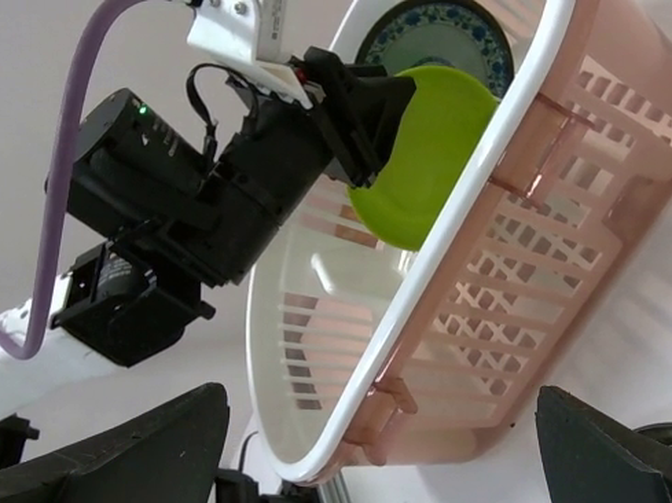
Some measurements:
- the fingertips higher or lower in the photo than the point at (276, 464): higher
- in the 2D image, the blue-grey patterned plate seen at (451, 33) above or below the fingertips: above
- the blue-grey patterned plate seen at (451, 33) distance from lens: 0.464 m
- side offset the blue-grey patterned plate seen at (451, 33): 0.047 m to the right
